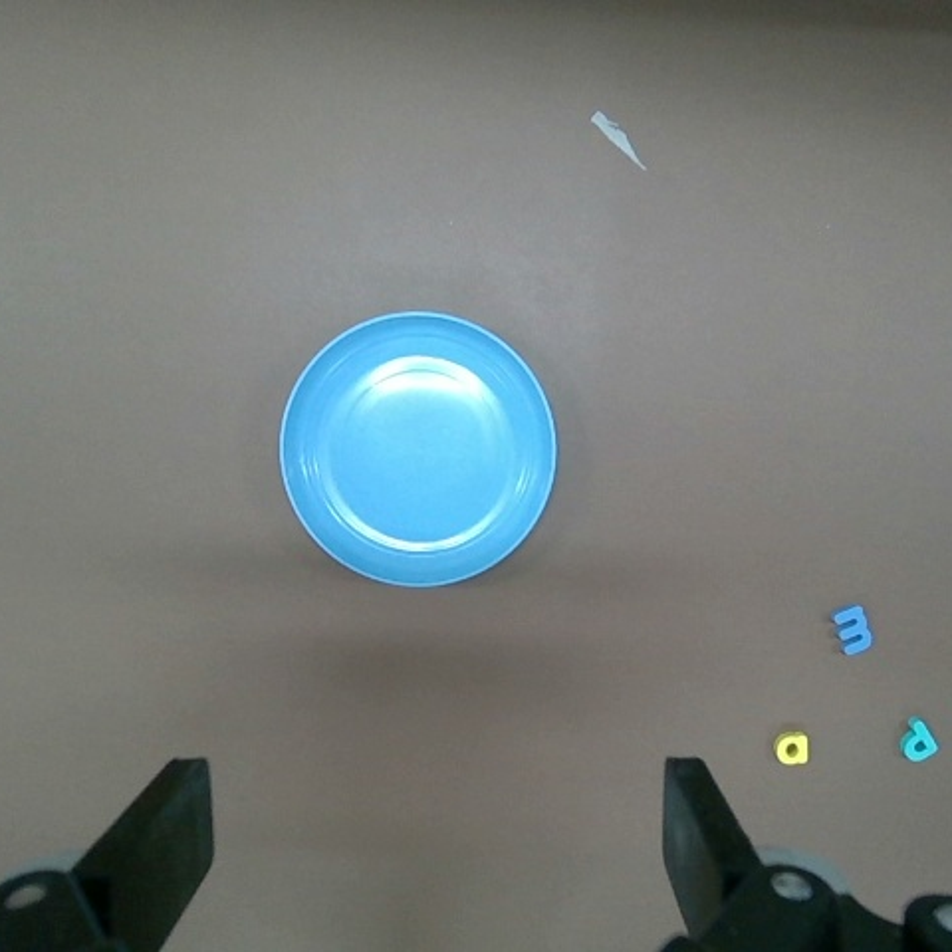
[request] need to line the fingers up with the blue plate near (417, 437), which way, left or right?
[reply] Left.
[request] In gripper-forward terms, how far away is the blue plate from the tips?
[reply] 409 millimeters.
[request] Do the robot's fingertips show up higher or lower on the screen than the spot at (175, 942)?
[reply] Higher.
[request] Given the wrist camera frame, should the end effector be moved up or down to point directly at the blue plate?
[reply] Up.
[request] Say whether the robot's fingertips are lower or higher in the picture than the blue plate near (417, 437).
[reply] Lower.
